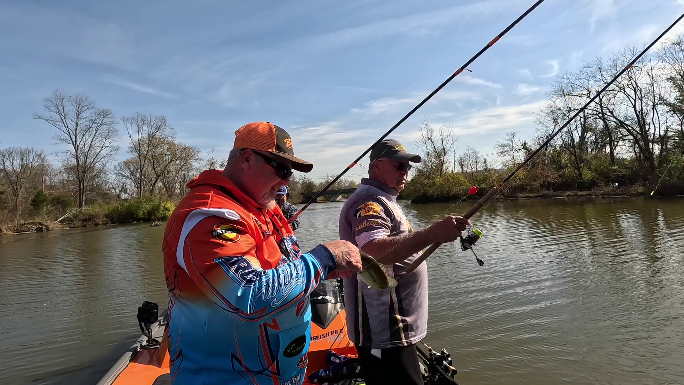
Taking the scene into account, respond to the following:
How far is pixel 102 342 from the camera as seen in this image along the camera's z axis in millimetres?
7812

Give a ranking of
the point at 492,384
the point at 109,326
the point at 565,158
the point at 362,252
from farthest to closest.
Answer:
the point at 565,158
the point at 109,326
the point at 492,384
the point at 362,252

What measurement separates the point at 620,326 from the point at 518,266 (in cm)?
414

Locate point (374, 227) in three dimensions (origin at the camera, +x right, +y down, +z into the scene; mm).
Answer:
(211, 227, 2537)

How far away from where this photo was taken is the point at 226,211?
1504mm

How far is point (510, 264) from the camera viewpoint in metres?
11.2

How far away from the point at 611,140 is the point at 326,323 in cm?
4150

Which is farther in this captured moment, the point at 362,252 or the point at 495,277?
the point at 495,277

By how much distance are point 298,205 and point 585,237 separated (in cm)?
4760

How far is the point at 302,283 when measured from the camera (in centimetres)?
155

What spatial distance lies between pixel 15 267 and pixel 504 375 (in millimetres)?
19057

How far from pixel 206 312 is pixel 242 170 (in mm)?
635

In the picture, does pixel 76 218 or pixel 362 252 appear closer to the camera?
pixel 362 252

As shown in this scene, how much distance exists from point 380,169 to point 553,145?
4130 cm

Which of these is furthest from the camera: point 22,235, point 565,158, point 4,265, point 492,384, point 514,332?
point 565,158

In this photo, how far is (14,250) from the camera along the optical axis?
2202 centimetres

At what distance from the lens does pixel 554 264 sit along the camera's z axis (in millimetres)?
10789

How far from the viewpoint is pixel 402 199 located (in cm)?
5978

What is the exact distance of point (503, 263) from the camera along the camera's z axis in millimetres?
11398

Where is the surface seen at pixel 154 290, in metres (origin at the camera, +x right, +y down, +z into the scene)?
(-5.38, 2.81, 11.38)

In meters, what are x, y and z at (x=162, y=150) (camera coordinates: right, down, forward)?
(-23.82, -5.59, 52.56)

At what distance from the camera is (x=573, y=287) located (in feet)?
28.9

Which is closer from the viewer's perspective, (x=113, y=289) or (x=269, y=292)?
(x=269, y=292)
